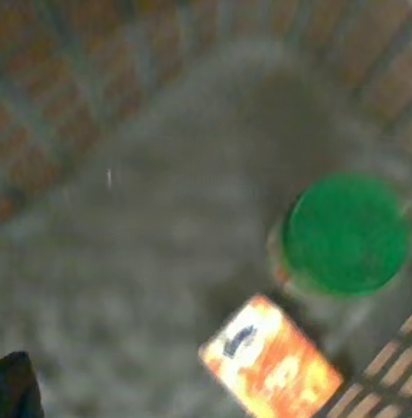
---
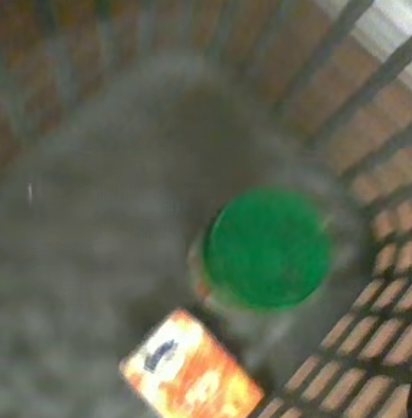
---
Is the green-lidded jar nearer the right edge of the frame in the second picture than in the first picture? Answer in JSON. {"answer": "no"}
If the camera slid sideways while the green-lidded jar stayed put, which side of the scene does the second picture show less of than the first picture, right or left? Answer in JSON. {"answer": "left"}
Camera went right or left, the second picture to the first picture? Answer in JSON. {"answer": "left"}
